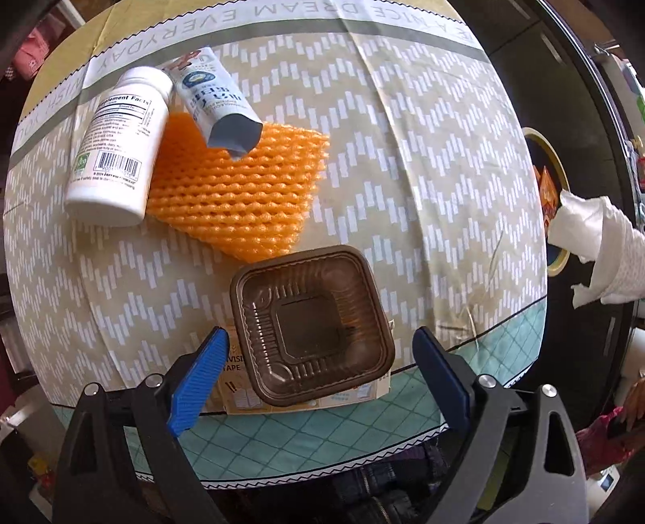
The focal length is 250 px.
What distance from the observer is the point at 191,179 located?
115 mm

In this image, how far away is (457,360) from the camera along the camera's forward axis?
84 millimetres

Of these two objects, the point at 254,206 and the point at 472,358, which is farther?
the point at 472,358

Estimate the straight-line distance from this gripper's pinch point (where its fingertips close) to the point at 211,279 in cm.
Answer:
7.0

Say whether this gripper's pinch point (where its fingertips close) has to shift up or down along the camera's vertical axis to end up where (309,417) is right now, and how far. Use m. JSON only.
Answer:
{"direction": "down", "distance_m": 0.076}

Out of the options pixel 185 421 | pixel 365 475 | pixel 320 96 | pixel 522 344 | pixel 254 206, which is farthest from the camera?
pixel 522 344

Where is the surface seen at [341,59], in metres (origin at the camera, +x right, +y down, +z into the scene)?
(0.016, -0.155, 0.139)

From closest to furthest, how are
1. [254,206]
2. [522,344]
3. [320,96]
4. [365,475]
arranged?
[254,206] → [320,96] → [365,475] → [522,344]

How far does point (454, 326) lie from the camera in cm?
17.0

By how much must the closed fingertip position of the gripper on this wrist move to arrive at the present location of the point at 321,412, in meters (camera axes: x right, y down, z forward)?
(0.001, 0.072, 0.027)

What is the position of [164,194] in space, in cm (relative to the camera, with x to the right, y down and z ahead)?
(-8.5, -3.8, 11.2)

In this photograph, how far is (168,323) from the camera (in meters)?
0.136

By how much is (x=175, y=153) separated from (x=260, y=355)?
0.391ft

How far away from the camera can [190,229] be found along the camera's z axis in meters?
0.118

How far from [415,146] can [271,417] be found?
22.0 centimetres

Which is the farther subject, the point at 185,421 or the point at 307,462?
the point at 307,462

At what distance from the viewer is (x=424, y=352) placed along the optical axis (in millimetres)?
102

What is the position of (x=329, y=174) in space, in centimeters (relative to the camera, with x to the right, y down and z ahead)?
(0.6, -5.5, 14.6)

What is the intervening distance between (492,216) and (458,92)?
117 mm

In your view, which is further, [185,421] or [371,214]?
[371,214]

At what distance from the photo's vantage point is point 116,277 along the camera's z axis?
127mm

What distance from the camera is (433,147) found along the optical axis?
6.14 inches

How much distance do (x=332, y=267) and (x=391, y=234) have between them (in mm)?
55

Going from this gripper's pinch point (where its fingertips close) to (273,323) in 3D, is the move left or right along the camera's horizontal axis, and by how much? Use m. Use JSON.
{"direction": "left", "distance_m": 0.023}

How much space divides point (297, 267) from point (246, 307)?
32 mm

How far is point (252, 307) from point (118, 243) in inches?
4.25

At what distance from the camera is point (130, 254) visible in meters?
0.128
